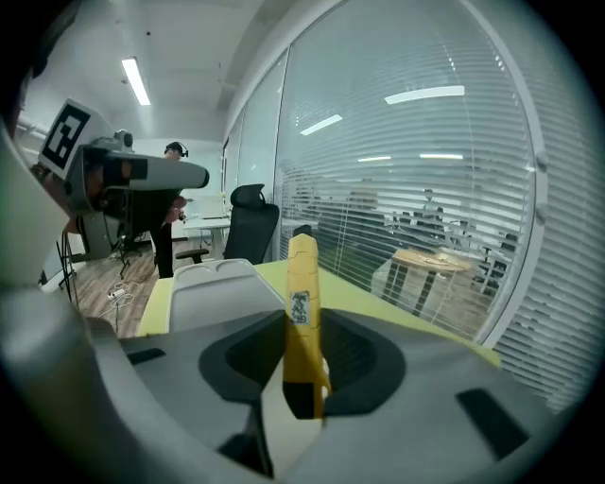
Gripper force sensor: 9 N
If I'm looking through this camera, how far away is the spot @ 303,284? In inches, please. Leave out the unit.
4.5
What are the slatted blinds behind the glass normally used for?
Privacy and blocking light
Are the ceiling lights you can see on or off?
On
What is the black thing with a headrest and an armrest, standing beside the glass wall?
An office chair
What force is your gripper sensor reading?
My gripper force sensor reads 9 N.
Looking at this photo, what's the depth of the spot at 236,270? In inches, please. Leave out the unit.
12.8
